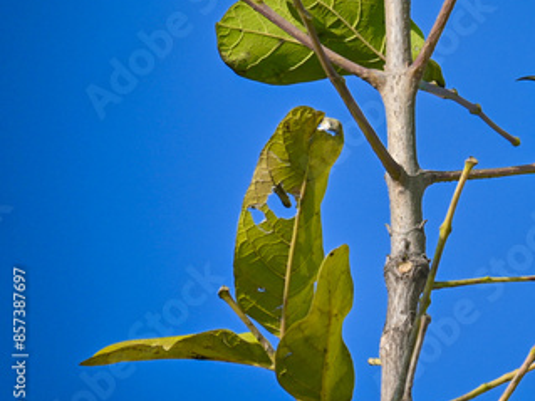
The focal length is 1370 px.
[request] What's the range from the camera to the broad green leaf at column 277, row 234?
A) 87.2 cm
B) 57.7 cm
C) 38.2 cm
D) 131.8 cm
[reply] A
[request] How long is the broad green leaf at column 277, row 234 physically?
A) 14.1 cm
B) 8.2 cm
C) 24.5 cm
[reply] A
